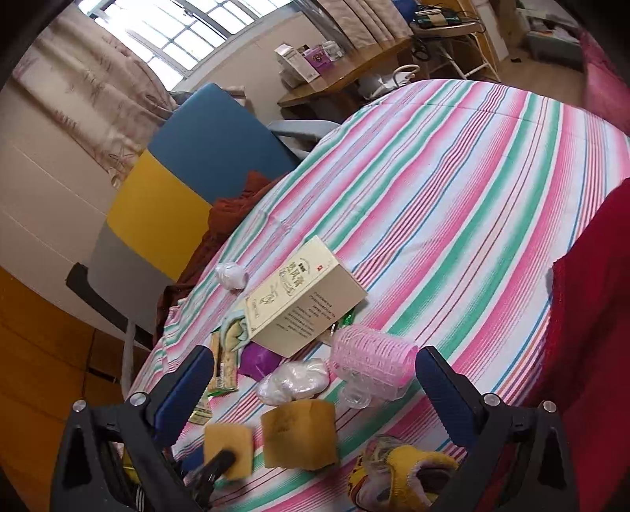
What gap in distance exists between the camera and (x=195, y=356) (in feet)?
0.293

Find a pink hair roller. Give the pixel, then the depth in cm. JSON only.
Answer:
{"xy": [369, 362], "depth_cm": 16.2}

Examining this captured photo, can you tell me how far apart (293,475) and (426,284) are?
0.711 ft

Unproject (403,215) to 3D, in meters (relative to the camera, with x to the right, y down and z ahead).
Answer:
(0.097, -0.066, 0.246)

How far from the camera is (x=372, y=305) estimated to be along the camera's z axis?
0.724ft

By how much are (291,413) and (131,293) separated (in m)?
1.137

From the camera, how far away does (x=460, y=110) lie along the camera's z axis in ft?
0.841

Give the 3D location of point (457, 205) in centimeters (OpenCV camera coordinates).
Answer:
(14.4, -7.1, 20.6)

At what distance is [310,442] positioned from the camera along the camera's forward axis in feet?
0.496

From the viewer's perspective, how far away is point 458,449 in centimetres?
11.3

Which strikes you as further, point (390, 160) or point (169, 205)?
point (169, 205)

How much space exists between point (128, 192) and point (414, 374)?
111.8 centimetres

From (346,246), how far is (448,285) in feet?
0.426

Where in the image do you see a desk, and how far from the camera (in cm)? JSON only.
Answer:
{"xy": [347, 74], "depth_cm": 59.5}

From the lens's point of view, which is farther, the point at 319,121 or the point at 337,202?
the point at 319,121

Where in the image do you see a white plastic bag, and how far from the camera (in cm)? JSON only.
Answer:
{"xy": [292, 379], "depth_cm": 19.4}

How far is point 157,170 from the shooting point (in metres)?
0.748

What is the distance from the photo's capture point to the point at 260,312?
0.655 feet

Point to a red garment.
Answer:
(591, 314)

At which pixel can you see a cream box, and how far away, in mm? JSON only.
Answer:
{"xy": [299, 299], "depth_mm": 184}

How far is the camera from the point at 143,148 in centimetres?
78.4

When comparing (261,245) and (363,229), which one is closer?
(363,229)
